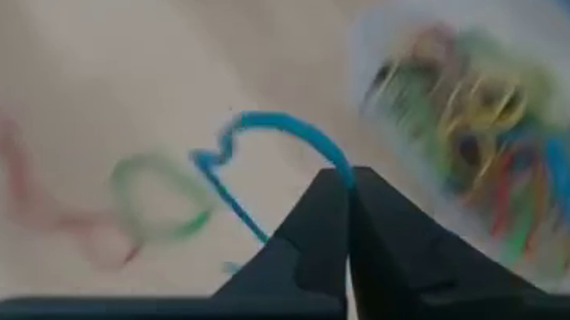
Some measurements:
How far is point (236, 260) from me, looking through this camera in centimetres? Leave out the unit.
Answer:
33
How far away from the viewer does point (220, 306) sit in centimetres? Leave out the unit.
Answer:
4
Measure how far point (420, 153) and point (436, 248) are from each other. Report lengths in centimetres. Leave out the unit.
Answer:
27
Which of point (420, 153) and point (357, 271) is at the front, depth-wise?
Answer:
point (357, 271)
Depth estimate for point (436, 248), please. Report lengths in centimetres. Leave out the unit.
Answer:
7
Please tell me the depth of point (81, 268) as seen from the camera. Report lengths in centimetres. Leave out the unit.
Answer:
32
